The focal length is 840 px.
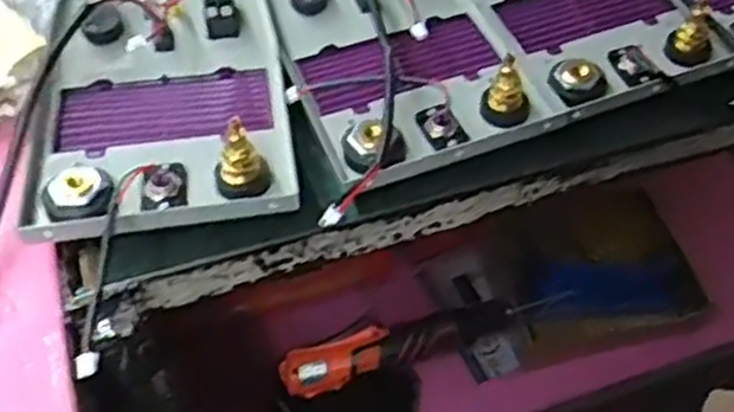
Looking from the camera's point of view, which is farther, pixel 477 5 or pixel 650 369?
pixel 650 369

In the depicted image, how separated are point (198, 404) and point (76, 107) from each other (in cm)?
30.4

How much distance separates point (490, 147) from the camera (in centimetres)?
51.7

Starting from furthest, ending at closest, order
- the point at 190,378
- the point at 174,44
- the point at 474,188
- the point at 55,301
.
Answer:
the point at 190,378, the point at 174,44, the point at 474,188, the point at 55,301

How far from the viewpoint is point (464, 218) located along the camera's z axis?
21.11 inches

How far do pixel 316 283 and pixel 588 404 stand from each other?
0.335m

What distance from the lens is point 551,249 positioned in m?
0.897

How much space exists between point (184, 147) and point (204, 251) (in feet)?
0.216

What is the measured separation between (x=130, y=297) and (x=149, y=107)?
0.450ft

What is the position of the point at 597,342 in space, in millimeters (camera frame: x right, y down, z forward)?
(253, 149, 918)

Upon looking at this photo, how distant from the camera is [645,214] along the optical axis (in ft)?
2.873

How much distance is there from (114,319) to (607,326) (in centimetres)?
59.0

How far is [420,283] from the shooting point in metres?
0.962

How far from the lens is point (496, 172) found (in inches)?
20.53

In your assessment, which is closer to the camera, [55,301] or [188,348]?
[55,301]

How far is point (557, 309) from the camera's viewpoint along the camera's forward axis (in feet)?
3.011

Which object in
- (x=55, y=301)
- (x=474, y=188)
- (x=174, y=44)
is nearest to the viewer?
(x=55, y=301)

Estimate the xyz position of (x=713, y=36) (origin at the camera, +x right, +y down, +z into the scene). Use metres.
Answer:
(0.242, -0.118, 0.567)

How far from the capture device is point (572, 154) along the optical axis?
1.754ft

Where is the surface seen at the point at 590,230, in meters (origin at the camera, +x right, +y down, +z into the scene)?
(0.234, 0.025, 0.870)

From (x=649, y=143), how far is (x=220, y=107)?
28.7 cm

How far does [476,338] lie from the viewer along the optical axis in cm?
89.8

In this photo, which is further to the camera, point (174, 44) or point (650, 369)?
point (650, 369)
